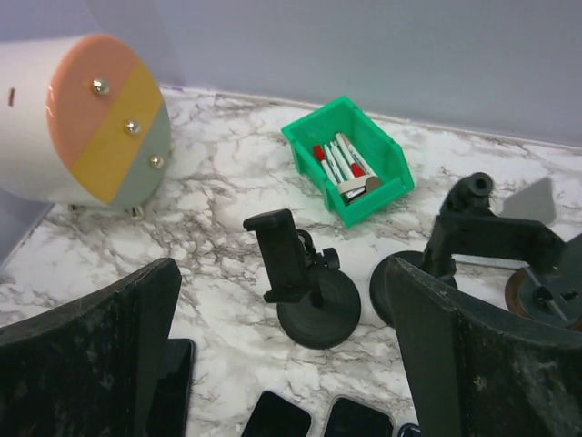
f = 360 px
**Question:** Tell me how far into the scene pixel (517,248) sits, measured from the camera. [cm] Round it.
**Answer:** 22 centimeters

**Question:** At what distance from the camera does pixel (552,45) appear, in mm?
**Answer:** 450 millimeters

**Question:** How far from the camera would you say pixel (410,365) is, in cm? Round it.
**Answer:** 12 centimeters

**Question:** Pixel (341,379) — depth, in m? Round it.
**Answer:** 0.43 meters

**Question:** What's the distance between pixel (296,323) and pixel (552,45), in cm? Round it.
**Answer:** 48 centimeters

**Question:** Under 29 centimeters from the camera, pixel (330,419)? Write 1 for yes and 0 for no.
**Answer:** 0

